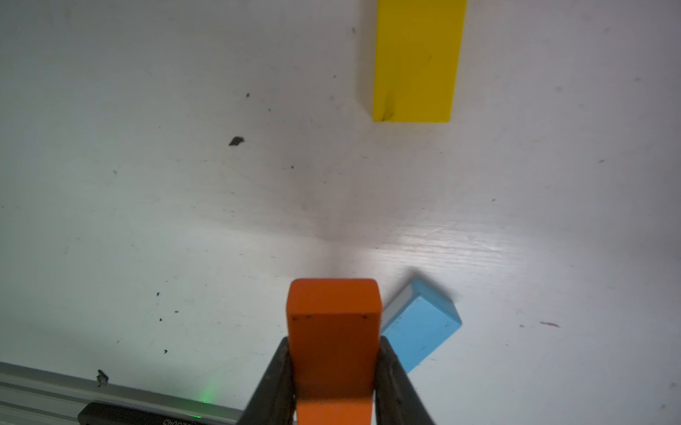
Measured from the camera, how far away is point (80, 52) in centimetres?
11.7

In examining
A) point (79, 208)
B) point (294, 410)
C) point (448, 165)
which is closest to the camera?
point (294, 410)

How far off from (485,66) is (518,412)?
192mm

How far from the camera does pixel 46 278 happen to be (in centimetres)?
17.4

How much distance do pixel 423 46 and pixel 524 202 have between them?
3.15 inches

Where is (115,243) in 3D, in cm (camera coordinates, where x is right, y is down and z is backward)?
(-14.5, 1.9, -15.5)

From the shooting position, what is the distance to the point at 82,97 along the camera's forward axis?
125 mm

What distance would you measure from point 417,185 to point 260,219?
0.280 ft

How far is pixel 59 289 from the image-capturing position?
0.580ft

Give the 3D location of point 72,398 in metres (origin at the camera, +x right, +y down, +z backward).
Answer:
(-0.250, 0.163, -0.224)

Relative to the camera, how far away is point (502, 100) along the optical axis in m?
0.10

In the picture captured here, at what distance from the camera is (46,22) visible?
4.51 inches

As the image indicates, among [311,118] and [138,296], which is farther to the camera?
[138,296]

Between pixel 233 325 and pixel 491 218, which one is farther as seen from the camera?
pixel 233 325

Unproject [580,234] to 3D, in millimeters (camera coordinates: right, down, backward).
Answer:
(111, 9, -116)

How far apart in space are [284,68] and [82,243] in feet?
0.57

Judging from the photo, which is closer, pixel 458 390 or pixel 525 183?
pixel 525 183

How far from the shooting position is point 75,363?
8.11 inches

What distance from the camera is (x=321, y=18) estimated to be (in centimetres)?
10.1

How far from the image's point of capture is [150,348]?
186 millimetres

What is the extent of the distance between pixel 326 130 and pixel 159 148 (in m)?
0.09

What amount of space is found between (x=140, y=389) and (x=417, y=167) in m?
0.28

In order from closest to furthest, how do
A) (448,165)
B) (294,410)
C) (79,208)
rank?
(294,410)
(448,165)
(79,208)
